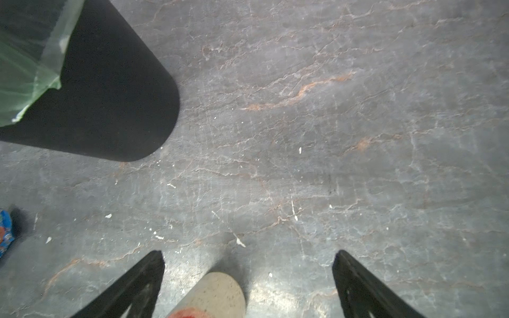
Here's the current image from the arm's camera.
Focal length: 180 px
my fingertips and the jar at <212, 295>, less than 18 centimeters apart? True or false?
True
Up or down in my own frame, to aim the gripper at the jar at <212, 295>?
Down
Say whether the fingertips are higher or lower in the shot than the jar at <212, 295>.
Higher
